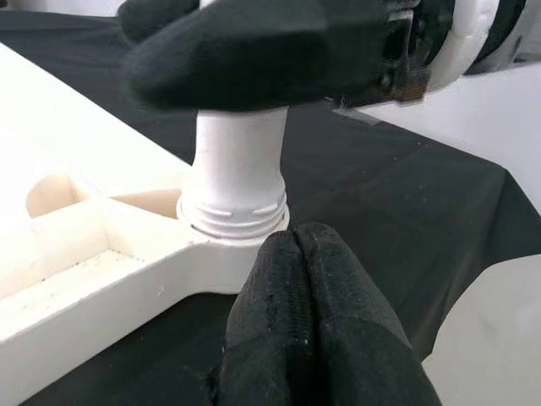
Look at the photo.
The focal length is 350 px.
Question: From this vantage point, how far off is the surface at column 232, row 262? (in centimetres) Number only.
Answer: 18.5

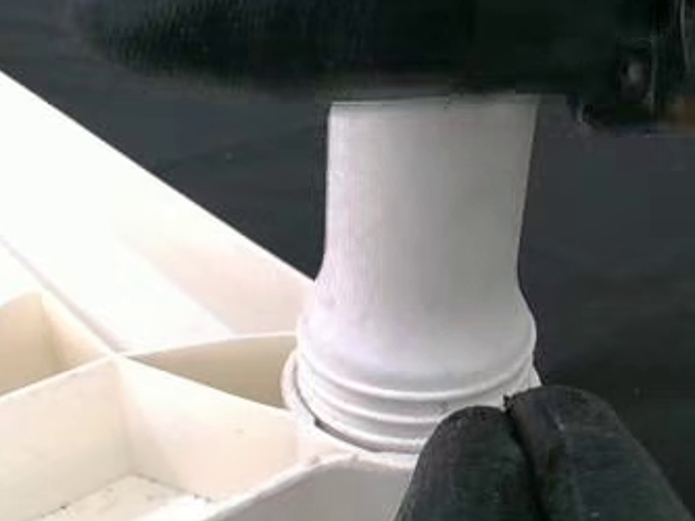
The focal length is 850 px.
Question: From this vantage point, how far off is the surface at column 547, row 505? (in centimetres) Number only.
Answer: 6.9

